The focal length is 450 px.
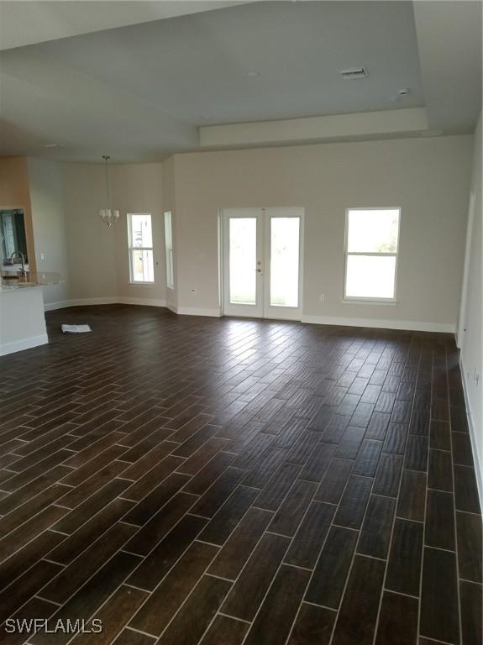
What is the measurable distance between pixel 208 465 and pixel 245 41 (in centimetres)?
373

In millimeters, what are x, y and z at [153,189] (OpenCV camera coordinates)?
(-1837, -2773, 9406)

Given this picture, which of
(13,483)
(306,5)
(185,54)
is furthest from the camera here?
(185,54)

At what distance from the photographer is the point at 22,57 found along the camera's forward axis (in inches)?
174

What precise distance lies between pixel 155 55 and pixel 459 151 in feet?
14.8

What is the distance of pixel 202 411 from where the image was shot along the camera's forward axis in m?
4.02

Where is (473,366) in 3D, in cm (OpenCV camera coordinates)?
(194, 37, 377)

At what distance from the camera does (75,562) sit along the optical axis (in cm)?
220

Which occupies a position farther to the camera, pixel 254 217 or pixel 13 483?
pixel 254 217

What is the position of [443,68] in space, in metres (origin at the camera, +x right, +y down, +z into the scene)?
(1.66, -2.10, 3.73)

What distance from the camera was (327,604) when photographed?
194 cm

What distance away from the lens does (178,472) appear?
3.01 metres

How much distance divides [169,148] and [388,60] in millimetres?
4119

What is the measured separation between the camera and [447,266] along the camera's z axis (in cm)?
688

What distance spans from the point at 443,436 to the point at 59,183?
8.48 meters

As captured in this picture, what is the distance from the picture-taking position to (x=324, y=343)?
6.46 m

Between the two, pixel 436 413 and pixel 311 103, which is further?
pixel 311 103

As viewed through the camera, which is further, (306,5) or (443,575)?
(306,5)

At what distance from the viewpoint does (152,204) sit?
9.48 metres

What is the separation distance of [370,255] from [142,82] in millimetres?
4226

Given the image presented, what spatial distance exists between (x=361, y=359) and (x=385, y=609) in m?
3.93

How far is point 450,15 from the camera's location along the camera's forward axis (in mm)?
2805

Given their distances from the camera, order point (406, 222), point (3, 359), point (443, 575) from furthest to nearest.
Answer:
point (406, 222)
point (3, 359)
point (443, 575)
